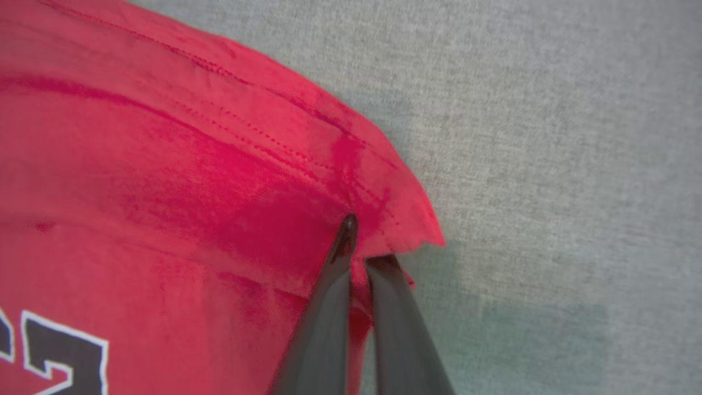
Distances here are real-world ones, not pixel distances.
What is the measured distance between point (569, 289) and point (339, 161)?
0.088 metres

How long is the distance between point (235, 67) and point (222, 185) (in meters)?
0.041

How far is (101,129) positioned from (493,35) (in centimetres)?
13.7

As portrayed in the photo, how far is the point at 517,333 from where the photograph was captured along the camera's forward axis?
90 millimetres

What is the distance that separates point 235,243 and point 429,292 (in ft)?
0.226

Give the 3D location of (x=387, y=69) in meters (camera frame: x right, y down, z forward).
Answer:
(0.012, -0.040, 0.083)

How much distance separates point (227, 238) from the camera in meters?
0.095

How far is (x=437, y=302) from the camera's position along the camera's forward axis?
8.9 cm

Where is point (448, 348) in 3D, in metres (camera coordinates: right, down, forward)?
(0.034, 0.052, 0.091)

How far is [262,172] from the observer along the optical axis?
9.2 cm

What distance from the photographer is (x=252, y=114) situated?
0.294 ft

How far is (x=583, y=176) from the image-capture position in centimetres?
8.3

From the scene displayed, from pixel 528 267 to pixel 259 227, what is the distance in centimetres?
9.2

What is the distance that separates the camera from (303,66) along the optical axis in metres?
0.085

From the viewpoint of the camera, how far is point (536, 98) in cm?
8.2

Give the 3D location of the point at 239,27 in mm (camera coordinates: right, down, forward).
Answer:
(-34, -53, 82)

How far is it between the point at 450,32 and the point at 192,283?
4.83 inches

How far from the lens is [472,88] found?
0.270 ft
